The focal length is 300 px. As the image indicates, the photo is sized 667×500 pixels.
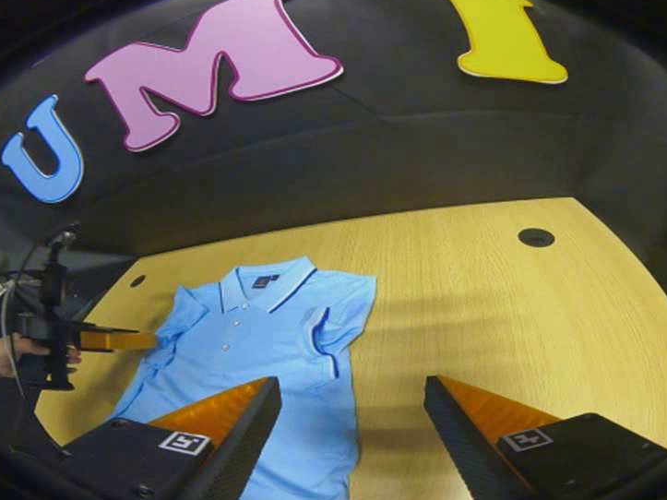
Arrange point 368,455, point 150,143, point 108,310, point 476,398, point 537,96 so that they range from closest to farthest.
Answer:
point 476,398 → point 368,455 → point 537,96 → point 150,143 → point 108,310

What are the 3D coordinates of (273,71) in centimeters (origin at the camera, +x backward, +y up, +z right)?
(-34.0, 28.8, -8.8)

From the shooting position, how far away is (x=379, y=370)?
0.29 metres

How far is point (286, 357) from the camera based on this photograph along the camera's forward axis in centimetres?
34.4

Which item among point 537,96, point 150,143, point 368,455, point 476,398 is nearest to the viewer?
point 476,398

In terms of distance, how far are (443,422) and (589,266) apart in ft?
1.21

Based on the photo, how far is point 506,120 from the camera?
0.35 m

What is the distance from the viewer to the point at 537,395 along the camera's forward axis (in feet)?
0.67

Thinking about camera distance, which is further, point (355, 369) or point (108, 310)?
point (108, 310)

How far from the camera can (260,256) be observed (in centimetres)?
57.7

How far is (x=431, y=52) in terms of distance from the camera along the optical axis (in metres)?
0.29

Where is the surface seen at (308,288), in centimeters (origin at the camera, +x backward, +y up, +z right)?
(-44.1, -6.6, -3.8)

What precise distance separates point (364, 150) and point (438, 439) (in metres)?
0.45

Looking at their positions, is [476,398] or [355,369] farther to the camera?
[355,369]

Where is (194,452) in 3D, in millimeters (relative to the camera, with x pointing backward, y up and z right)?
(-61, -68, -43)

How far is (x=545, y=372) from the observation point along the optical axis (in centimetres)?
21.9

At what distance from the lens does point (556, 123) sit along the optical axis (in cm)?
32.8

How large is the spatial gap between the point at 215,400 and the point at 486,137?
492 millimetres

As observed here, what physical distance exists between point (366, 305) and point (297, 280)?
13.2 centimetres

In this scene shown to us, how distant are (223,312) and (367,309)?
0.803ft

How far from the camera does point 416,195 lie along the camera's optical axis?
1.677ft

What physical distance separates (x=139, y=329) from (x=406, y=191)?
626 mm

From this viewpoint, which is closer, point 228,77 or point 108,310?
point 228,77
